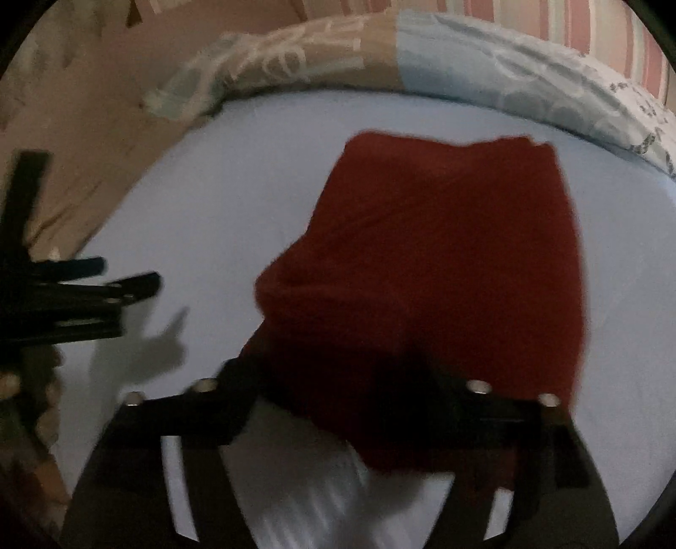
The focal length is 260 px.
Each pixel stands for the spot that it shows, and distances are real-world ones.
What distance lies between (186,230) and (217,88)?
68.9cm

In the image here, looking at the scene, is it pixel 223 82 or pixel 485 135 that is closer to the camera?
pixel 485 135

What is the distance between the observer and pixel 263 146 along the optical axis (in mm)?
392

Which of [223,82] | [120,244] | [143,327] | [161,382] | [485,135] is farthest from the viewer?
[223,82]

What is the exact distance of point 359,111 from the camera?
0.406 m

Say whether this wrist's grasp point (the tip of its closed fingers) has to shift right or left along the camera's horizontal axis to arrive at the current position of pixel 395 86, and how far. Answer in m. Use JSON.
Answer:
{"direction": "right", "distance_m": 0.116}

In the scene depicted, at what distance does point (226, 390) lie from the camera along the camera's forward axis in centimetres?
7.1

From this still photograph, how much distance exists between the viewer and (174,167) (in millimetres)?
458

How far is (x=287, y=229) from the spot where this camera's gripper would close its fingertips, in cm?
16.2

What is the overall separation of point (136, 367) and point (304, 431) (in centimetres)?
19.8

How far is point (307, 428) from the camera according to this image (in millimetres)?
143

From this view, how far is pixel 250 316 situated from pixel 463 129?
38.2cm

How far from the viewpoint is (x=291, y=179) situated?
31.2 centimetres

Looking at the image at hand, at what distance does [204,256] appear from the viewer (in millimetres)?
265

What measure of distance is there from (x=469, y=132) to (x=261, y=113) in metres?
0.448

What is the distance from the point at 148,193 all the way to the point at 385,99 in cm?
51.8

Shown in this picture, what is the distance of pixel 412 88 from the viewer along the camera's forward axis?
41.0 centimetres

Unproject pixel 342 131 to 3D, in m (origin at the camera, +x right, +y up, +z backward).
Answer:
(0.006, 0.220, -0.369)

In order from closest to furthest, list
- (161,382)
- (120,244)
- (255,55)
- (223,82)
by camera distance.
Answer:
(161,382), (120,244), (255,55), (223,82)

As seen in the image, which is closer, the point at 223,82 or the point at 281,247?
the point at 281,247

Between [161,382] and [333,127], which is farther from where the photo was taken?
[333,127]

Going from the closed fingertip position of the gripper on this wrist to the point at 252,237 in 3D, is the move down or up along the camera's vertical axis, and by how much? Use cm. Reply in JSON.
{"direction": "up", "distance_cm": 7.1}

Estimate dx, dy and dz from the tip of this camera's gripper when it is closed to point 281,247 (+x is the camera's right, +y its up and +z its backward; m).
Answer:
(-0.056, 0.059, -0.118)

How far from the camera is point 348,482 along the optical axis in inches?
4.80

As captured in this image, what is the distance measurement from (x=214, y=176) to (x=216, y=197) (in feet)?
0.231

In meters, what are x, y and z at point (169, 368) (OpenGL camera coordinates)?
(-0.156, -0.091, -0.192)

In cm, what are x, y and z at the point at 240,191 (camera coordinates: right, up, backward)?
(-13.2, 10.7, -32.3)
